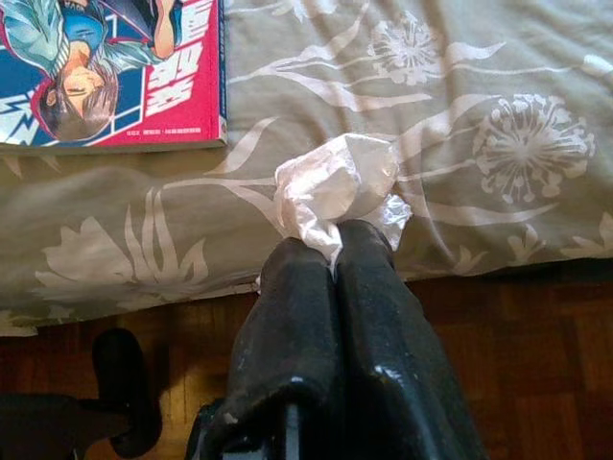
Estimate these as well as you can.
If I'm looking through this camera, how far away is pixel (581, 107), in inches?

11.4

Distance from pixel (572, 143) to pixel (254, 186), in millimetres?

241

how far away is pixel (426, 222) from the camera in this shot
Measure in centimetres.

30.2

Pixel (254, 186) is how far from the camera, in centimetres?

28.2

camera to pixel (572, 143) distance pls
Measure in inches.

11.4

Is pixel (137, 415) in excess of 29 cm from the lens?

Yes

